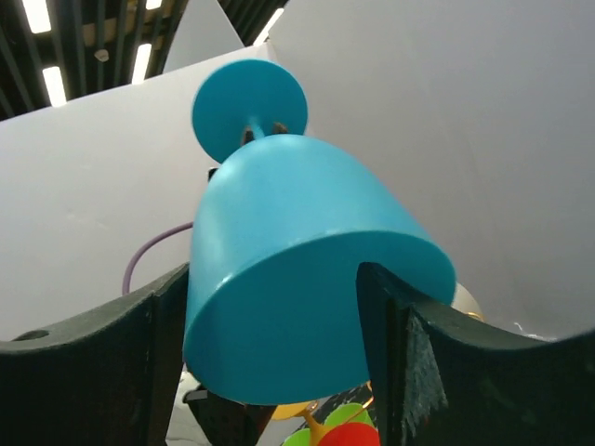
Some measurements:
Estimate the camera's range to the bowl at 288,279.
112mm
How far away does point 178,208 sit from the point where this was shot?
875mm
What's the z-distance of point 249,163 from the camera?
147mm
